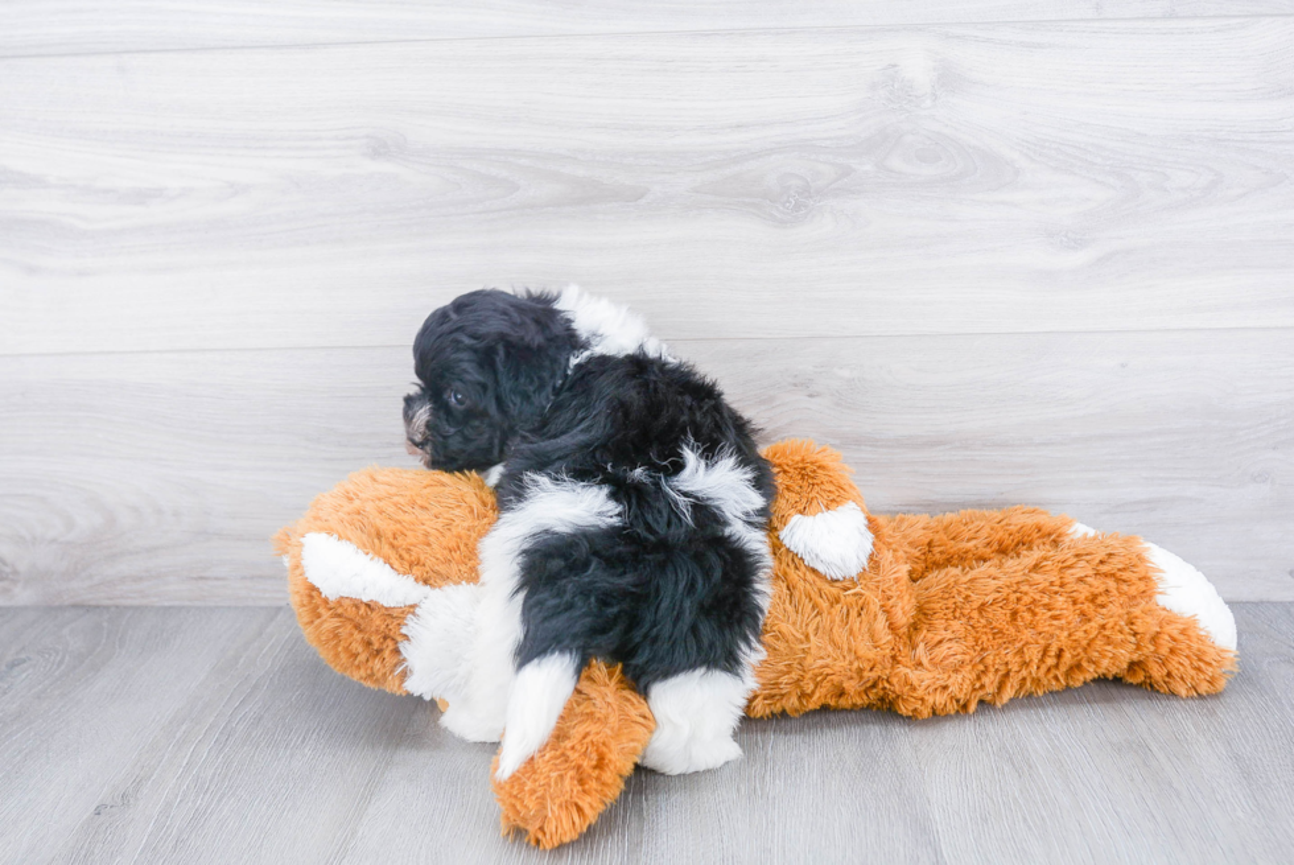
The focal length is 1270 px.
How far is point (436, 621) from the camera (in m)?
0.69
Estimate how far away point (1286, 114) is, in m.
0.77
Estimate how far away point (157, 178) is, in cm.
82.0
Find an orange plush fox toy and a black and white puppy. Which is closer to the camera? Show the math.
Orange plush fox toy: at (817, 613), depth ≈ 71.1 cm
Black and white puppy: at (598, 520), depth ≈ 64.5 cm
Depths: 64.5 < 71.1
Closer: black and white puppy
